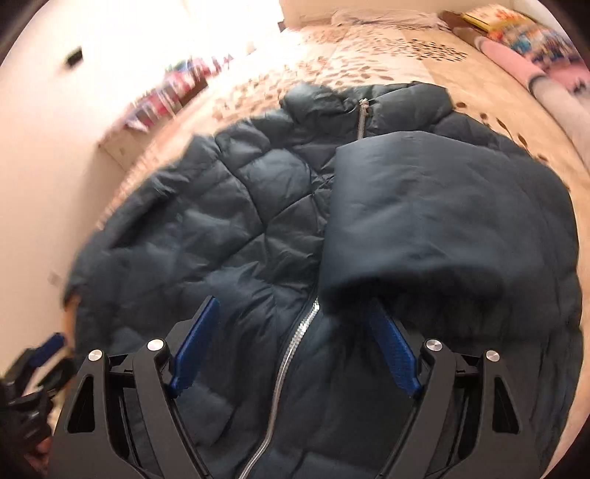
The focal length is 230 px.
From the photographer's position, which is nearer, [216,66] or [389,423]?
[389,423]

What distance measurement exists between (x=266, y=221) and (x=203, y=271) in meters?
0.070

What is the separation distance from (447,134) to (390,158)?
0.135 meters

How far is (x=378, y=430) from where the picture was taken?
0.089 metres

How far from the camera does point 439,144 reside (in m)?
0.131

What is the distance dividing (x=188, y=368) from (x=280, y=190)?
0.175m

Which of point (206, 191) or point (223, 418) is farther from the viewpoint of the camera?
point (206, 191)

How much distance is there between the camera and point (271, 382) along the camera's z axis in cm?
12.8

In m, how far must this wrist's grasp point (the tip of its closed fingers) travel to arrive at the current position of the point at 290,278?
0.042

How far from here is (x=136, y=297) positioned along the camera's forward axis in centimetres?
18.3

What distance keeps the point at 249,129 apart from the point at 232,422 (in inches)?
13.06

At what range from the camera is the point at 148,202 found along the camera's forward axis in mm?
239

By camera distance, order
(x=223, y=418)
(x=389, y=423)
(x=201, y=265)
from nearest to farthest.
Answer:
(x=389, y=423) < (x=223, y=418) < (x=201, y=265)

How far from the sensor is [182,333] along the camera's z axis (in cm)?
8.1

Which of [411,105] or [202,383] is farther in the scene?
[411,105]

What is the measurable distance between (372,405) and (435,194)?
125mm

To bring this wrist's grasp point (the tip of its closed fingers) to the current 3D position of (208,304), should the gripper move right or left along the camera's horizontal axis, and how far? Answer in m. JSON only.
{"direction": "left", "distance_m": 0.045}

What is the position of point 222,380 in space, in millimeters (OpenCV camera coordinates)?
(-54, 102, 142)

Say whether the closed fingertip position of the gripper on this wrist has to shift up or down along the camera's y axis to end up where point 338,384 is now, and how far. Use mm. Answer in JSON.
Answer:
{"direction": "down", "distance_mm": 46}

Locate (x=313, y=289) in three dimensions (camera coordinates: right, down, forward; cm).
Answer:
(1.3, 3.3, 16.1)

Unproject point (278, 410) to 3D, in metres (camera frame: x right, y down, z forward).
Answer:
(-0.010, 0.106, 0.115)

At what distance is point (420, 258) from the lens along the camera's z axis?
0.091 meters

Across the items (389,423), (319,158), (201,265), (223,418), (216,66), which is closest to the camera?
(389,423)

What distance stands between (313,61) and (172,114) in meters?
1.200

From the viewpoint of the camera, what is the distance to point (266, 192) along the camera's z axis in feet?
0.706

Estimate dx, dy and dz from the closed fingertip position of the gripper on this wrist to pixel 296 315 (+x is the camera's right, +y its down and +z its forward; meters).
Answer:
(0.000, 0.013, 0.023)

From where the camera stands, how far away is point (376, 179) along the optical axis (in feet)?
0.432
